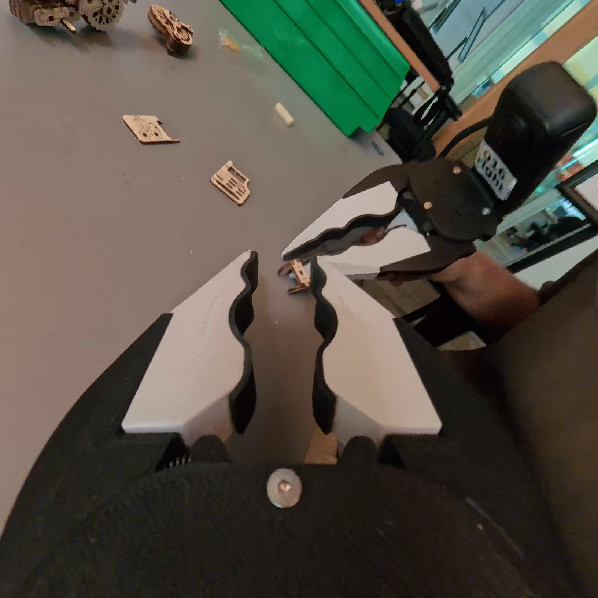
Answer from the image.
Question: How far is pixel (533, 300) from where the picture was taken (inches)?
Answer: Its depth is about 12.2 in.

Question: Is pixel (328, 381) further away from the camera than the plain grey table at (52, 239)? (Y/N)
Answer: N

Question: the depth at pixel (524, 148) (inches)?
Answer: About 6.6 in.

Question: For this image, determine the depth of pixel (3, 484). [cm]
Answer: 9.3 cm.

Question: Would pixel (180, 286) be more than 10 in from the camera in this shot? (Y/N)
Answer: N

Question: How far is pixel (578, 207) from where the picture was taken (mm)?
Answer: Somewhere near 636 mm.

